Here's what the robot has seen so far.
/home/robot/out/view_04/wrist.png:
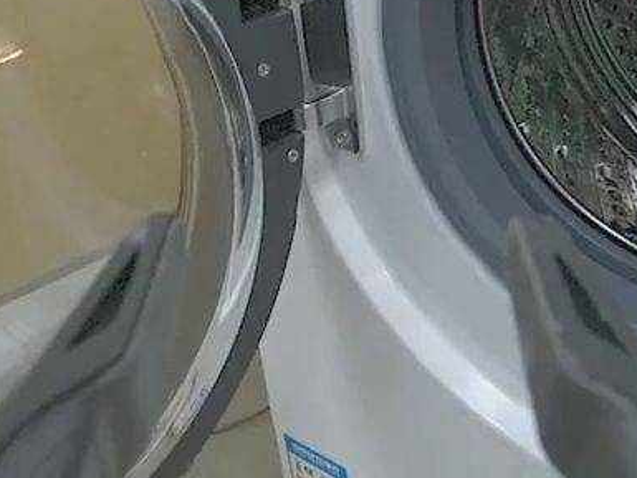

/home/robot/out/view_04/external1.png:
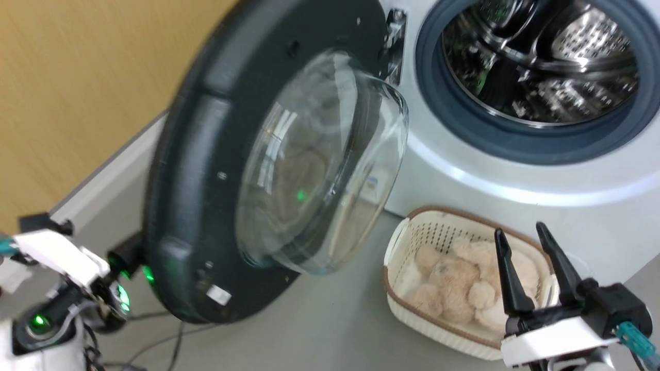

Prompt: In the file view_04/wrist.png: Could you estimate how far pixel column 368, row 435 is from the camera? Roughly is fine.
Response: Around 61 centimetres.

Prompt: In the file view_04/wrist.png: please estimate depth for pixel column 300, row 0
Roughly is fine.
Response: Around 46 centimetres.

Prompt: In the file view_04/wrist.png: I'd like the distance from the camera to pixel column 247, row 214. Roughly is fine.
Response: Around 48 centimetres.

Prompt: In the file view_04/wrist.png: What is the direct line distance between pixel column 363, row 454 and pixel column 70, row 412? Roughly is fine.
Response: Around 56 centimetres.

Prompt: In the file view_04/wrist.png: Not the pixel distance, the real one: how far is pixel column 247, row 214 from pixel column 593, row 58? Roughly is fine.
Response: Around 46 centimetres.

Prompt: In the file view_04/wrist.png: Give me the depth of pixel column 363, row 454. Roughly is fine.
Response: Around 62 centimetres.

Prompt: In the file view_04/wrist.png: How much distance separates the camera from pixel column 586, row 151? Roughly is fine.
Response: Around 73 centimetres.

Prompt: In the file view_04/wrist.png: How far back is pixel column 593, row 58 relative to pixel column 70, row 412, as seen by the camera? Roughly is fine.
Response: Around 70 centimetres.

